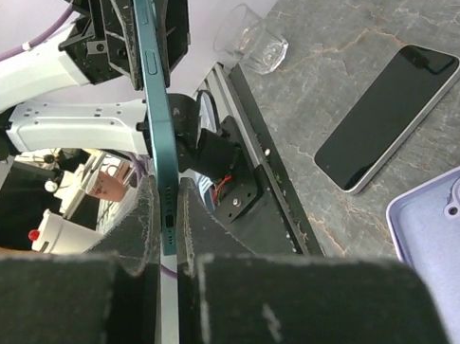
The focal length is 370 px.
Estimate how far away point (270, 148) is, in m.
0.49
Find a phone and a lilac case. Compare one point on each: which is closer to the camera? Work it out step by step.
Phone: pixel (418, 75), depth: about 32.6 cm
Lilac case: pixel (437, 236), depth: about 25.9 cm
Depths: 25.9 < 32.6
Answer: lilac case
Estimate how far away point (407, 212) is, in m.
0.29
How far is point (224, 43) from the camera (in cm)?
67.2
